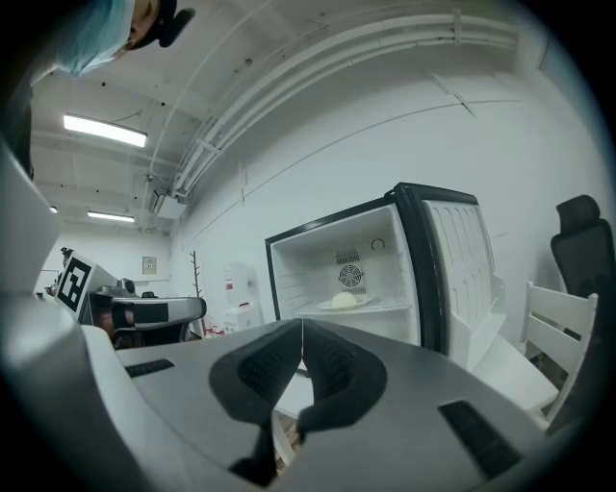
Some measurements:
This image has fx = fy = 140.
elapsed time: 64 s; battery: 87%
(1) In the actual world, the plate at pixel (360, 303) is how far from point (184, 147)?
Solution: 2.71m
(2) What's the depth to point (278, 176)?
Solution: 1.39m
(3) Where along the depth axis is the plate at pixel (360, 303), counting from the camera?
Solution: 0.37m
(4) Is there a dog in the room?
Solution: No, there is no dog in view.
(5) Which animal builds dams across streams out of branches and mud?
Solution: Beavers build dams out of branches and mud.
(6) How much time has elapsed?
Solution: 64 seconds
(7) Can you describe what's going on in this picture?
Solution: A wide-angle view from a robot's gripper looks into a bright white room, where a small fridge stands with its door open and a pale round item on a dish inside. White and black chairs are off to the right, and a machine with a black-and-white marker is on the left. Someone wearing a blue face mask is partly visible at the top left.
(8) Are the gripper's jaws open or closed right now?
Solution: The jaws look closed, with their tips meeting.
